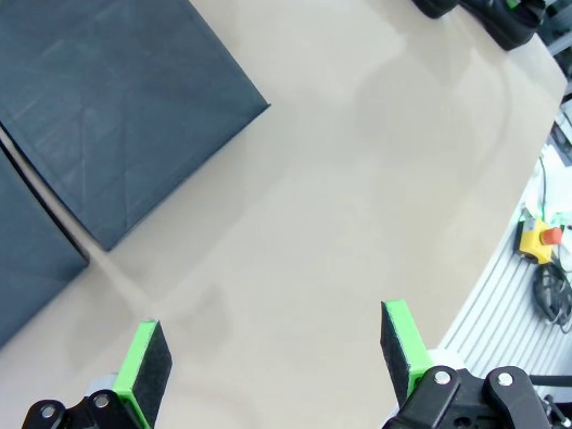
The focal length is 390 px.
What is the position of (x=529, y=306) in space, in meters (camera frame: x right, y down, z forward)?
(0.544, 0.206, 0.748)

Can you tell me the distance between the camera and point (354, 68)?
1.682 feet

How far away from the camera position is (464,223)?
535 millimetres

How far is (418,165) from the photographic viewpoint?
52.1 cm

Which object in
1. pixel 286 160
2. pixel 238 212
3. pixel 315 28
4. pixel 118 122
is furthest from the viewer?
pixel 315 28

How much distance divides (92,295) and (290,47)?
38.2 cm

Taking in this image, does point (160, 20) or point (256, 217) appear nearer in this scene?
point (160, 20)

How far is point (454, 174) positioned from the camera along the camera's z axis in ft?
1.78

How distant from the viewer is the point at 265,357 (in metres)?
0.41

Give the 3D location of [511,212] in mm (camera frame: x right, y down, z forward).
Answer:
(374, -3, 579)

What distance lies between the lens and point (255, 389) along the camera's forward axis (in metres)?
0.40

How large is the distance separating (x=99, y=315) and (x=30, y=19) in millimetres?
294

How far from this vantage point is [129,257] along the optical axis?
0.38 m

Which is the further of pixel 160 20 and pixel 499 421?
pixel 160 20

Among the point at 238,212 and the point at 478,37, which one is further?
the point at 478,37

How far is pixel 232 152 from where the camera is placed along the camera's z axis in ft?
1.42

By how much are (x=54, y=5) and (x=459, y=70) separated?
0.60m

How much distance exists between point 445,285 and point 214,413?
0.34 m

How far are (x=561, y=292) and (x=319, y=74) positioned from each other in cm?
76.2

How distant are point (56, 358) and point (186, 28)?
353mm

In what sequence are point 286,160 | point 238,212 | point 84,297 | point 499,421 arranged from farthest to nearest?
point 286,160 → point 238,212 → point 84,297 → point 499,421

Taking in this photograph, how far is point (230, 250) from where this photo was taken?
0.41 metres

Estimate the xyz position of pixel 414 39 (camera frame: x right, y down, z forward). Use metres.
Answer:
(0.208, -0.279, 0.568)
